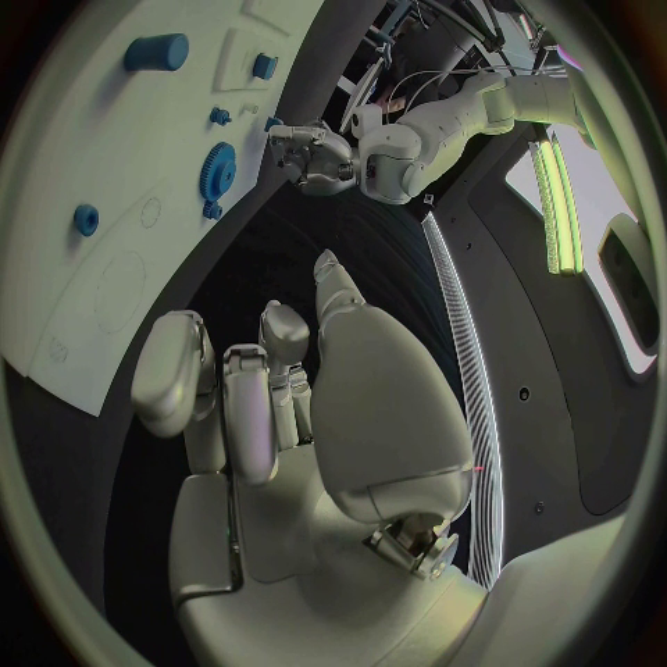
**Question:** Compared to pixel [274, 175], how much farther from the lens is pixel [434, 206]?
**Answer:** 198.3 centimeters

**Question:** What's the depth of pixel [445, 200] in this frame?
**Answer:** 230.3 centimeters

**Question:** Measure the straight-line distance from pixel [445, 200] to pixel [434, 206].
**Answer:** 19.9 centimeters

**Question:** How far is pixel [480, 366] located from pixel [274, 175]?
**Answer:** 161.2 centimeters

**Question:** Distance, pixel [242, 217] to pixel [467, 384]?
**Answer:** 160.8 centimeters

**Question:** Estimate the distance between the camera and pixel [467, 384].
**Answer:** 119.9 centimeters

**Question:** camera to pixel [493, 373] distance pls
**Answer:** 107.0 centimeters

**Question:** What is the depth value of pixel [480, 366]?
**Answer:** 116.9 centimeters

